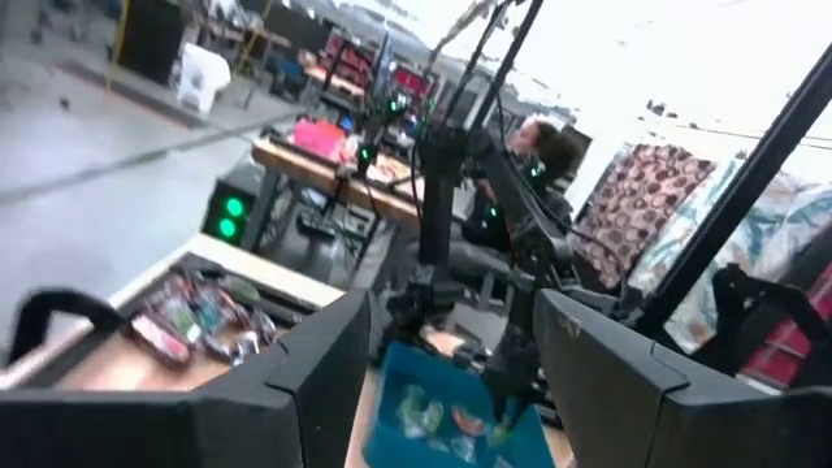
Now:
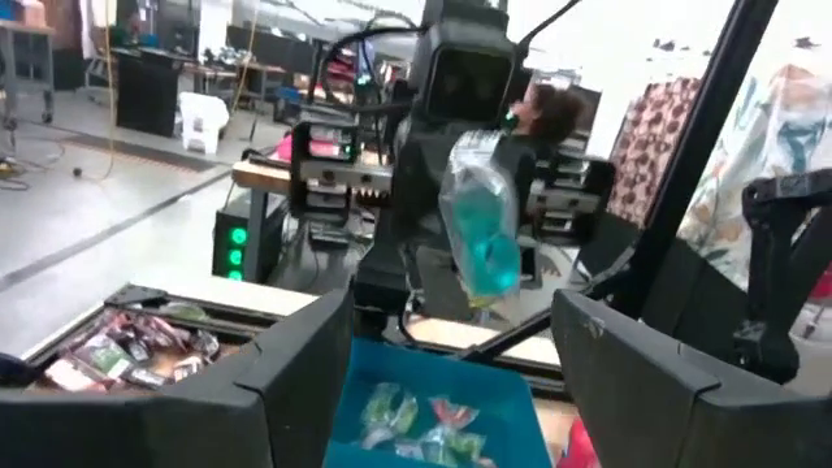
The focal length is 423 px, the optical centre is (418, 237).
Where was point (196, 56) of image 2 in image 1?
[207, 10]
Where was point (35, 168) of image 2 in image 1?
[20, 90]
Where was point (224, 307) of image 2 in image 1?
[271, 290]
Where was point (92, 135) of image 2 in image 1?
[84, 67]
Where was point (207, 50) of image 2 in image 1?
[218, 5]
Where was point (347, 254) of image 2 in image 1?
[334, 245]
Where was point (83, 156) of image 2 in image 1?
[73, 88]
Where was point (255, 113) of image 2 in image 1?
[252, 80]
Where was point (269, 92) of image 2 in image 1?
[270, 62]
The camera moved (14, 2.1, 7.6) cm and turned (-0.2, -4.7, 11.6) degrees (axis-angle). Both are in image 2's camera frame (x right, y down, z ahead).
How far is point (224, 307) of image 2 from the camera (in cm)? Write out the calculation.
Match in image 1: (271, 290)
Lens distortion: small
With the camera's turn undone = (271, 290) rotated by (0.2, 4.7, -11.6) degrees = (322, 312)
Disparity in x = 322 - 224 = 98 px
Pixels from centre = 322 - 418 = -96 px
Depth = (focal length * move right - pixels from centre * move ahead) / disparity = (423 * 14 - (-96) * 7.6) / 98 = (5922 - (-729.6)) / 98 = 6651.6 / 98 = 67.9 cm
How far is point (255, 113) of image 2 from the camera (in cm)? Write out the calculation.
Match in image 1: (252, 80)
Lens distortion: small
With the camera's turn undone = (252, 80) rotated by (0.2, 4.7, -11.6) degrees = (263, 115)
Disparity in x = 263 - 255 = 8 px, too small to triangulate
Depth by eye ~ 583.5 cm
